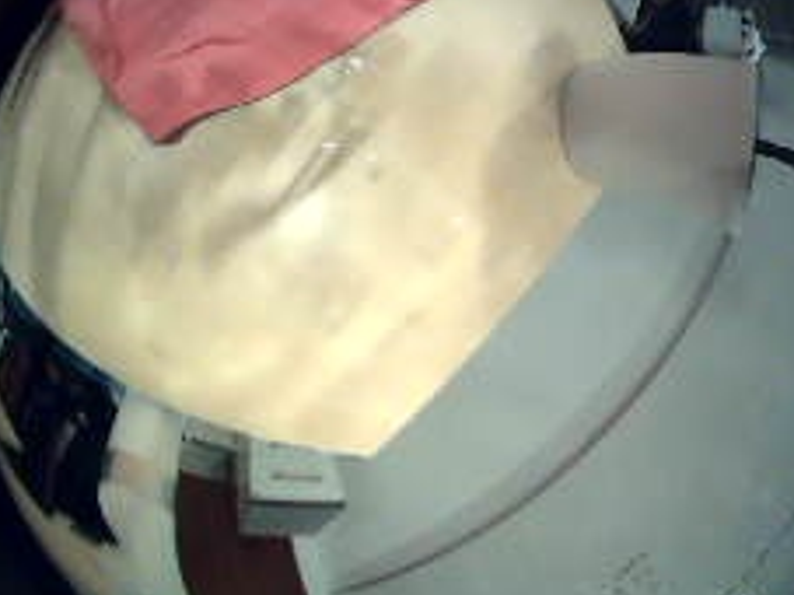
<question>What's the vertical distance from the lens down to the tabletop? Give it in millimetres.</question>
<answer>Around 228 mm.</answer>
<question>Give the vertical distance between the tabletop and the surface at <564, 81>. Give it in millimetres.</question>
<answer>Around 0 mm.</answer>
